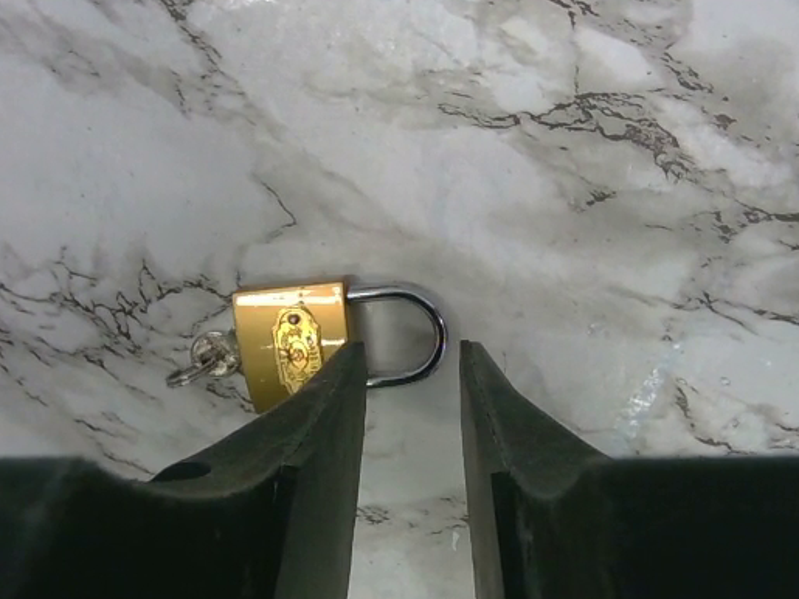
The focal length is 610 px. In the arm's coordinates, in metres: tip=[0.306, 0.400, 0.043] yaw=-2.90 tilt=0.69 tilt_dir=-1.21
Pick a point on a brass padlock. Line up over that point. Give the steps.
Brass padlock: at (290, 328)
Spot straight below the gripper: (425, 330)
Offset right in the picture ≈ -0.034 m
Offset up in the picture ≈ 0.004 m
Picture right, in the arm's axes = (cos(yaw), sin(yaw)) = (cos(-2.90), sin(-2.90)) = (-0.971, -0.239)
Picture up, in the arm's axes = (-sin(yaw), cos(yaw)) = (0.239, -0.971)
Move = offset right * picture right + offset up * picture up = -0.034 * (-0.971, -0.239) + 0.004 * (0.239, -0.971) = (0.034, 0.004) m
New position = tip + move = (0.306, 0.400) + (0.034, 0.004) = (0.340, 0.404) m
Distance to move = sqrt(0.034^2 + 0.004^2) = 0.034 m
Already lined up (within 0.02 m)? 0.034 >= 0.02, so no
